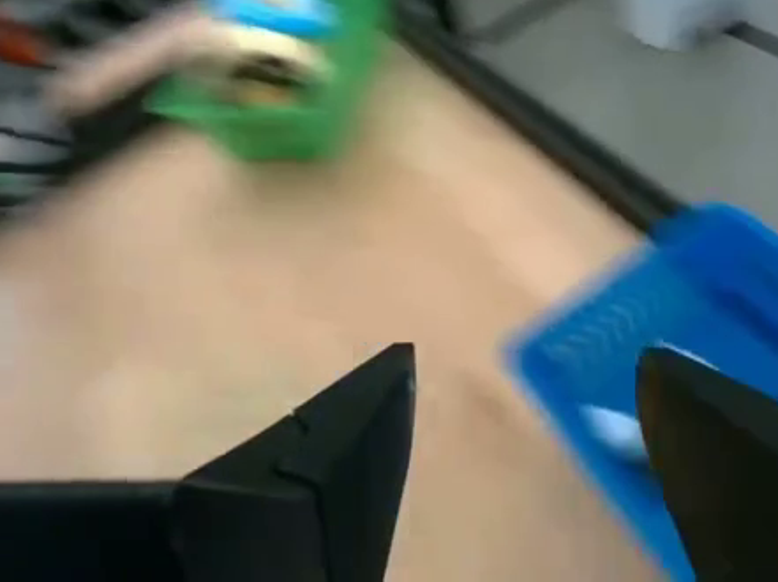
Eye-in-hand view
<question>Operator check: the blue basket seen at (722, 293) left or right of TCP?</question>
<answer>I'd say right.</answer>
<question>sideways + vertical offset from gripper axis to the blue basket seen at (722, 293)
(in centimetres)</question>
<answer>It's 10.0 centimetres to the right and 4.3 centimetres down in the gripper's frame.</answer>
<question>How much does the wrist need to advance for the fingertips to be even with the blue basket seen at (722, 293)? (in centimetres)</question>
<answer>It's 13.4 centimetres.</answer>
